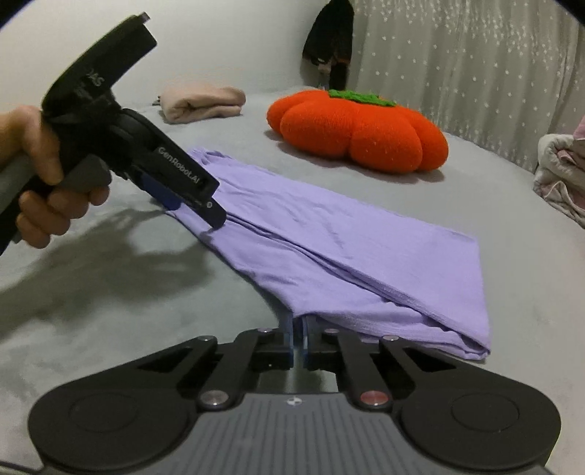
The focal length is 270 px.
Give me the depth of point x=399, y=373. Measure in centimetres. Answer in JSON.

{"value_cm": 6.7}

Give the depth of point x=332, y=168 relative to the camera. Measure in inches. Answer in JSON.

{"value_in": 15.9}

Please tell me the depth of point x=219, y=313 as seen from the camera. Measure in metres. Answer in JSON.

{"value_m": 0.174}

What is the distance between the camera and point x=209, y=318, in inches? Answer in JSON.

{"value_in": 6.7}

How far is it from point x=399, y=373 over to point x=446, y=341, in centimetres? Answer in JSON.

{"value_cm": 12.4}

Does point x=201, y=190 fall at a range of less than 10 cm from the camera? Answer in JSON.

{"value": false}

